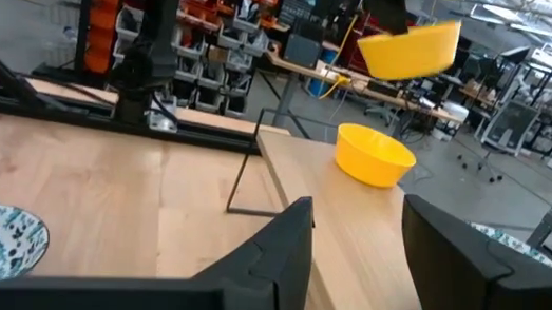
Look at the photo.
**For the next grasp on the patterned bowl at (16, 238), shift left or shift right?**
left

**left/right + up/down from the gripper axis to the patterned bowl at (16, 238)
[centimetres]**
You'd move 30.8 centimetres to the left and 13.8 centimetres down.

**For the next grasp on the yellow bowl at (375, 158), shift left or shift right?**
right

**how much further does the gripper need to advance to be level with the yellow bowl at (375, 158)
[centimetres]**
30.3 centimetres more.

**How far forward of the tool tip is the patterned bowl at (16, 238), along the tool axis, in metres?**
Roughly 0.175 metres.

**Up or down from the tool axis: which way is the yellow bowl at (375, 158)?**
To aim directly at the yellow bowl at (375, 158), the end effector must shift, in its own frame, down.

